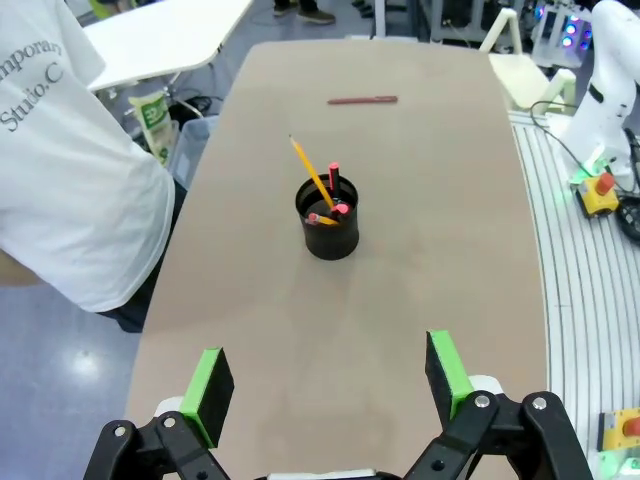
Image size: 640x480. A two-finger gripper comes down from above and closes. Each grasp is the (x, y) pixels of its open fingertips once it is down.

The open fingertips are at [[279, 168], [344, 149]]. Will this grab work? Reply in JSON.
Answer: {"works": false, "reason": "off_balance"}

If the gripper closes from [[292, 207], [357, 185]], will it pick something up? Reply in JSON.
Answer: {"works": true}

